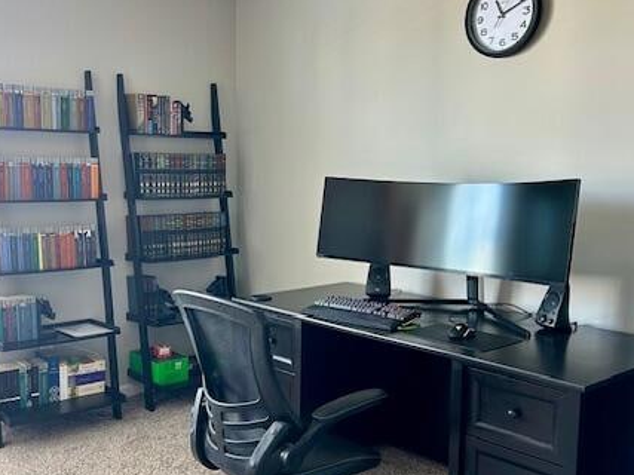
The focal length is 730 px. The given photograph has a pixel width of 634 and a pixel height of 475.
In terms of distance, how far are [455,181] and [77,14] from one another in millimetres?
2100

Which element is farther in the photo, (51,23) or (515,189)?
(51,23)

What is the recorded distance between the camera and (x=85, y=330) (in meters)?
3.62

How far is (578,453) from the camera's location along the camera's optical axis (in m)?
2.11

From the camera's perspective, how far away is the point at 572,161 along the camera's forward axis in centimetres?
290

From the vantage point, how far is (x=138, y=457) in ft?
10.6

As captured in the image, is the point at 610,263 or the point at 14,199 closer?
the point at 610,263

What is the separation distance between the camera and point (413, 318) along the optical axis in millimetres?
2788

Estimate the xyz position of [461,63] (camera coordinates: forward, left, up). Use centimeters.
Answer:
(325, -63, 76)

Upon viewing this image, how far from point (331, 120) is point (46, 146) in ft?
4.83

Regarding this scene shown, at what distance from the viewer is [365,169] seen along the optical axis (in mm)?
3681

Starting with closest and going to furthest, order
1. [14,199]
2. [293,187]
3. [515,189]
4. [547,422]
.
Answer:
[547,422] < [515,189] < [14,199] < [293,187]

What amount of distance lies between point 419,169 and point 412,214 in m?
0.41

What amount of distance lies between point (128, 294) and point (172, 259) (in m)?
0.33

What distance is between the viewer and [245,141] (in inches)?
172

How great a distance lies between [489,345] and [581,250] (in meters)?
0.68

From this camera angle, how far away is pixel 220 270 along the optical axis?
4.46m

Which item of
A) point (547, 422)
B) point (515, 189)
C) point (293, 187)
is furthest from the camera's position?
point (293, 187)

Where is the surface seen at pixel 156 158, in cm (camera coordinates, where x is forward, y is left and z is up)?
(393, 87, 43)

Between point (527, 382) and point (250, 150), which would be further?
point (250, 150)

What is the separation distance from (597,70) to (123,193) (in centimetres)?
243

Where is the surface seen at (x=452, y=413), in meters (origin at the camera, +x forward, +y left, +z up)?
(2.43, -0.45, -0.58)

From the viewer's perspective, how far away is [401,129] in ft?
11.5
